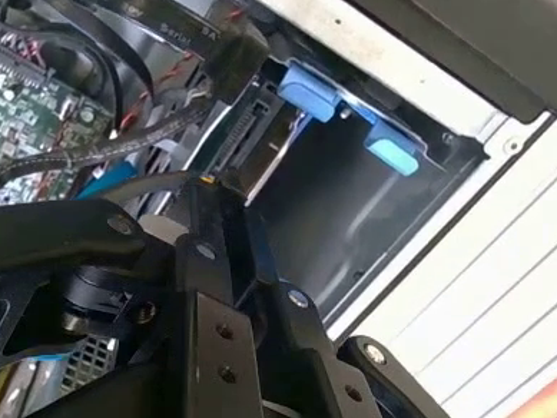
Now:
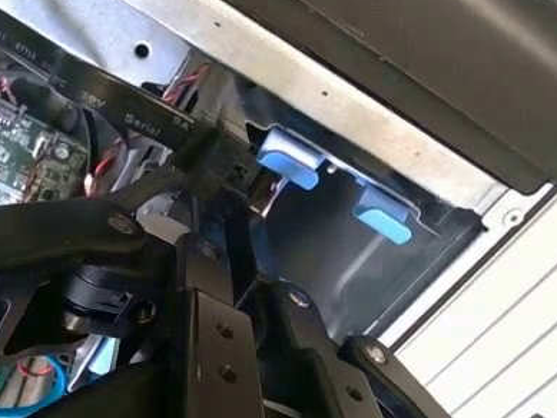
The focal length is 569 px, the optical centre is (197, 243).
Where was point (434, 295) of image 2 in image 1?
[439, 224]
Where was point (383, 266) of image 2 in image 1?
[393, 208]
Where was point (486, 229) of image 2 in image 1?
[487, 157]
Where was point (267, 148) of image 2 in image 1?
[286, 81]
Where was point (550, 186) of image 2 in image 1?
[548, 115]
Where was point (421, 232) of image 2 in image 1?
[428, 166]
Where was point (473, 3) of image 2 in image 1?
out of view
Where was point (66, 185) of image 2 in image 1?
[90, 147]
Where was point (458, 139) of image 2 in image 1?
[461, 67]
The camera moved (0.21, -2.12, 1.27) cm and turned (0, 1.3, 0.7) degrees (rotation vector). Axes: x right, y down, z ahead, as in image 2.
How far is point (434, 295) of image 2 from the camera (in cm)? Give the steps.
In image 1: (439, 224)
Lens distortion: small
Without the rotation = (439, 224) rotated by (0, -1.3, -0.7) degrees = (424, 221)
Shift in y = 221 - 295 = -74 px
Pixels from centre = 221 - 243 = -22 px
Depth = (focal length * move down - pixels from centre * move ahead) / shift = (569 * (-2.12) - (-22) * 1.27) / (-74) = (-1206.28 - (-27.94)) / (-74) = -1178.34 / (-74) = 15.9 cm
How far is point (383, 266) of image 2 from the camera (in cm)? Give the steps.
In image 1: (393, 208)
Lens distortion: small
Without the rotation = (393, 208) rotated by (0, -1.3, -0.7) degrees = (378, 206)
Shift in y = 206 - 266 = -60 px
Pixels from centre = 206 - 243 = -37 px
Depth = (focal length * move down - pixels from centre * move ahead) / shift = (569 * (-2.12) - (-37) * 1.27) / (-60) = (-1206.28 - (-46.99)) / (-60) = -1159.29 / (-60) = 19.3 cm
